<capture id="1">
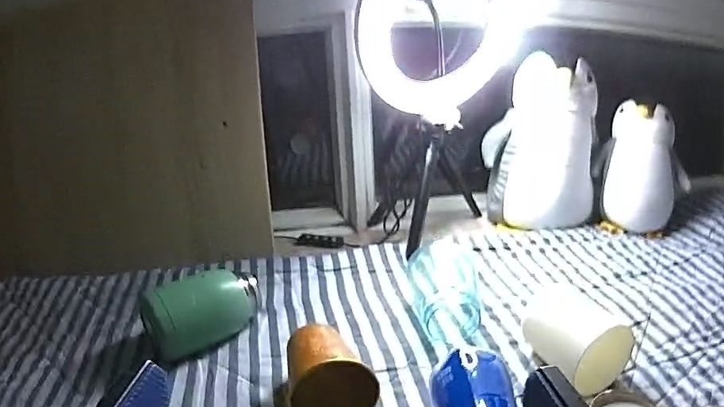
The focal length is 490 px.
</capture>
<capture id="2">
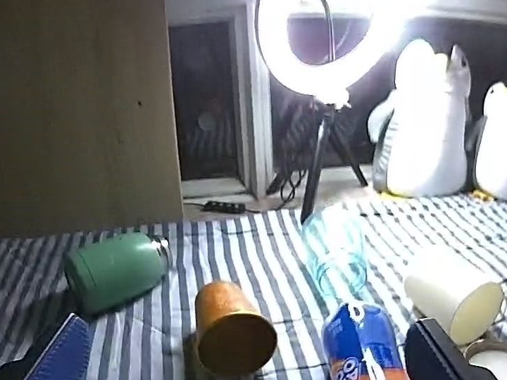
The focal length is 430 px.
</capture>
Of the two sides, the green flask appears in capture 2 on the left.
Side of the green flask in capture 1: left.
